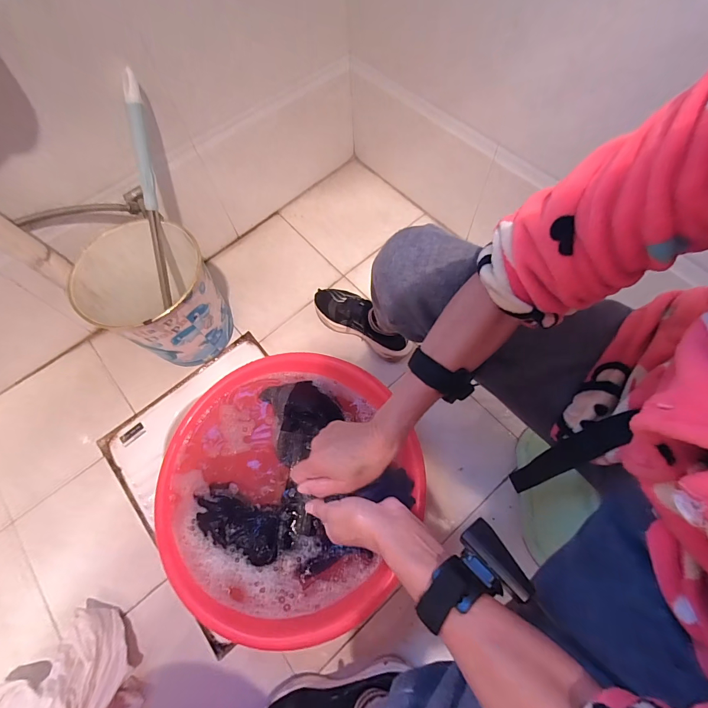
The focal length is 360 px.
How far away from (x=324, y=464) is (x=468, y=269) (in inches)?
10.49

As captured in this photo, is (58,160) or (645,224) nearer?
(645,224)

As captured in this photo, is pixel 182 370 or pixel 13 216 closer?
pixel 13 216

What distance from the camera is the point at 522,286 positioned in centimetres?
31.1

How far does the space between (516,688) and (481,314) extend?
0.919ft

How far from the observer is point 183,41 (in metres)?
0.67

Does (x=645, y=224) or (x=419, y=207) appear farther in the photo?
(x=419, y=207)

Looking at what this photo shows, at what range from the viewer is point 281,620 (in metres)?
0.57

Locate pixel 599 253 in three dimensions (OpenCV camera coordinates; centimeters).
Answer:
(17.7, -7.2, 25.9)

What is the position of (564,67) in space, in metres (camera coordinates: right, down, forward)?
(0.324, -0.441, 0.554)

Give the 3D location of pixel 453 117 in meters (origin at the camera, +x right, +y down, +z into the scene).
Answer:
(0.213, -0.505, 0.770)

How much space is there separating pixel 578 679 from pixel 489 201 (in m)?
0.81

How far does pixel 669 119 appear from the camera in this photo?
0.21 m

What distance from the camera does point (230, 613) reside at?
574 millimetres

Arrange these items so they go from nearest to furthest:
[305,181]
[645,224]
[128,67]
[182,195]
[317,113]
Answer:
1. [645,224]
2. [128,67]
3. [182,195]
4. [317,113]
5. [305,181]

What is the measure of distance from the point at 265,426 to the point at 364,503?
0.38m

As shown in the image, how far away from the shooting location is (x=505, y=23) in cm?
56.9

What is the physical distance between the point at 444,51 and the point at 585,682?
919 mm

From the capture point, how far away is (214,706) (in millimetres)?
634

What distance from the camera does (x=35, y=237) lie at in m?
0.69

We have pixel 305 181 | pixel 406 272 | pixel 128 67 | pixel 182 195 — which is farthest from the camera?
pixel 305 181

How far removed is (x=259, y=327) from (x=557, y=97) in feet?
2.50

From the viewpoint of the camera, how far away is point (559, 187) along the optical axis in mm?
278
